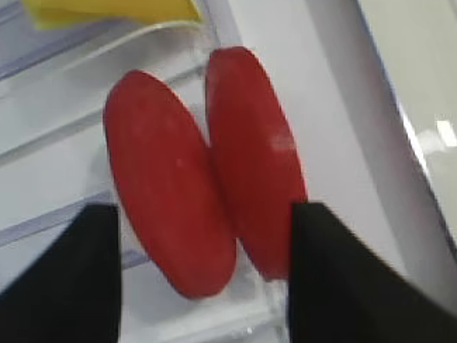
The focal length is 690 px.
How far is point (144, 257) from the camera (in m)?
0.31
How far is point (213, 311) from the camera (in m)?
0.29
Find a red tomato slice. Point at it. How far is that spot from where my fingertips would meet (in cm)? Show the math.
Where the fingertips would meet: pixel (205, 251), depth: about 12.1 cm
Red tomato slice: pixel (159, 153), depth: about 24.3 cm
Ahead = object depth - fingertip depth = 24.3 - 12.1 = 12.2 cm
Right of the fingertips: about -1.5 cm
Down from the fingertips: about -0.6 cm
Distance = sqrt(ahead^2 + right^2 + down^2) = sqrt(12.2^2 + (-1.5)^2 + (-0.6)^2) = 12.3 cm
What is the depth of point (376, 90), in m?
0.28
